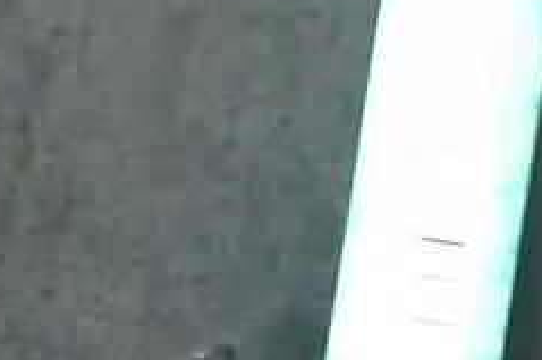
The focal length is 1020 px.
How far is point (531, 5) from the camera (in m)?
0.138
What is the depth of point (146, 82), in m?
0.157
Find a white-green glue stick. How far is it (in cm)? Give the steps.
Location: (443, 166)
Opposite edges: (358, 142), (531, 169)
Span in the image = √((531 - 358)² + (169 - 142)²) = 175 px
Real span ≈ 2.4 cm
Distance from the camera = focal length × real span / span in the image = 1020 × 2.4 / 175 = 14.0 cm
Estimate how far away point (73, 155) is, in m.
0.157
